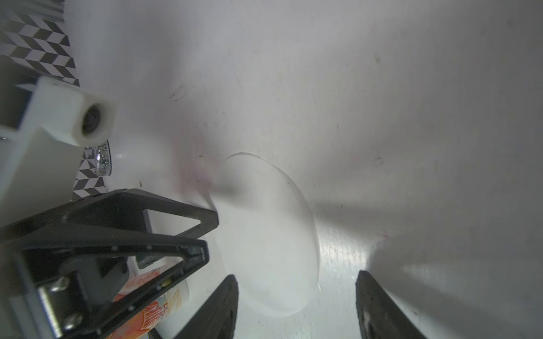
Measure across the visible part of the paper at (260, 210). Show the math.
True size ≈ 11.5 cm
Edges: (247, 153), (285, 316)
Size in the image = sqrt((285 - 247)^2 + (316 - 153)^2) = 167 px
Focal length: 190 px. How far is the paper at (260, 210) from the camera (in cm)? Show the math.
Depth = focal length * true size / size in the image = 190 * 11.5 / 167 = 13.1 cm
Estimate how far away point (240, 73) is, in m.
0.128
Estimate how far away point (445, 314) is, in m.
0.078
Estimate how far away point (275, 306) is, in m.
0.146
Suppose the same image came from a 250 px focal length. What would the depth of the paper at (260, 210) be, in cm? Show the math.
Depth = focal length * true size / size in the image = 250 * 11.5 / 167 = 17.2 cm
